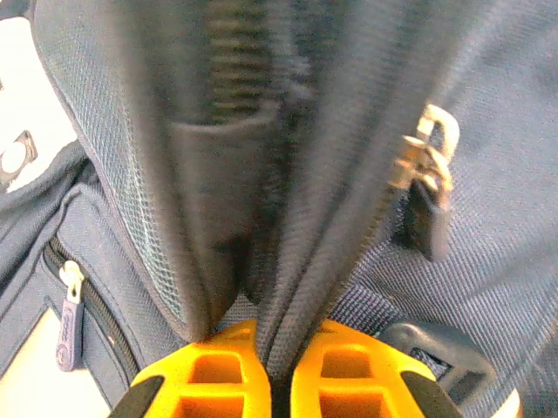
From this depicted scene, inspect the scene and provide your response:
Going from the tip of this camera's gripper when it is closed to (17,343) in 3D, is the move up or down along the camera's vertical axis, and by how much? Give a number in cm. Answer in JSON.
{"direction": "down", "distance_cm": 2.6}

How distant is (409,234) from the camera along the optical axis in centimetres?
10.6

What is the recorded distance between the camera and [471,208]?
0.110m

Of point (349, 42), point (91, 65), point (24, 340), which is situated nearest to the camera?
point (349, 42)

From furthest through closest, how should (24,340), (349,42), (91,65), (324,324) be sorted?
(24,340) > (91,65) > (324,324) > (349,42)

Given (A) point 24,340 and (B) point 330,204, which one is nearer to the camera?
(B) point 330,204

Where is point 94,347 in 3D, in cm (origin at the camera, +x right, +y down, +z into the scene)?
(-7.0, 5.5, 13.1)

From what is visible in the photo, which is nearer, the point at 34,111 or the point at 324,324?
the point at 324,324

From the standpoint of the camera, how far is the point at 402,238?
10.7 centimetres

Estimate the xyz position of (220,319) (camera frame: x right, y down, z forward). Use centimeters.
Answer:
(-1.3, 2.7, 8.2)

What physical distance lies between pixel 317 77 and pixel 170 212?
1.45 inches

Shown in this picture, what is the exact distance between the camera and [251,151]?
66 millimetres

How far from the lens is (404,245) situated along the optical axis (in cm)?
10.6

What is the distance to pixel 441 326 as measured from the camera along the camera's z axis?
0.098 m

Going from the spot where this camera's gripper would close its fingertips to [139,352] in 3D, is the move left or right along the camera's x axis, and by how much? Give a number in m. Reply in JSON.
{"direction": "left", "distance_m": 0.049}

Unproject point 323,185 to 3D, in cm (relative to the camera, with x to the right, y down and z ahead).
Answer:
(0.9, -0.4, 6.2)

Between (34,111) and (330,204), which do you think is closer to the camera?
(330,204)

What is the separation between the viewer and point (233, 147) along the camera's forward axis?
0.063m

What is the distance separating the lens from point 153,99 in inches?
2.11

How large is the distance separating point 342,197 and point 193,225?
0.095 feet

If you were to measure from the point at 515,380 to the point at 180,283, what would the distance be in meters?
0.102

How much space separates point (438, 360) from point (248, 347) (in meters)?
0.056

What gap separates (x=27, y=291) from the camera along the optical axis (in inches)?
5.83

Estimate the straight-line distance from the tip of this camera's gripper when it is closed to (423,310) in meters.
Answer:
0.045

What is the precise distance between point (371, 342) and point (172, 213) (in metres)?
0.050

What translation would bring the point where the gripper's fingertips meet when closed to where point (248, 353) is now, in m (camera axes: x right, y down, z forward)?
(-0.007, -0.004, -0.023)

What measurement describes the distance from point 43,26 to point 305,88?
0.124m
